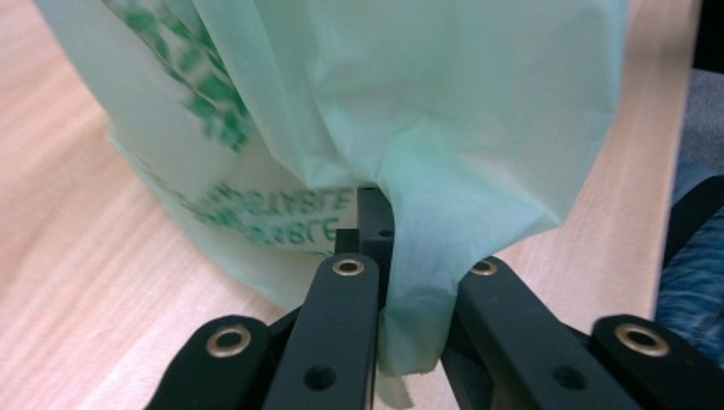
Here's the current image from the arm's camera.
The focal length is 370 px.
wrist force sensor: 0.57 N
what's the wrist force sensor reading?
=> The wrist force sensor reads 0.57 N.
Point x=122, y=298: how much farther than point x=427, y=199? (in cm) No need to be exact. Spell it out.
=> seven centimetres
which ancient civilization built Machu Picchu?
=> the Inca
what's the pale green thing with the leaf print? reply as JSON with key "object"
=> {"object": "bag"}
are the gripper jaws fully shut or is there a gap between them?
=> gap between them
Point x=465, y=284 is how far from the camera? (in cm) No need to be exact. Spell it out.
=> seven centimetres
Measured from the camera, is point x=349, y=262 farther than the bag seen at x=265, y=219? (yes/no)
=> no
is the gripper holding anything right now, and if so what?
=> Yes, it's holding part of a thin pale green bag.
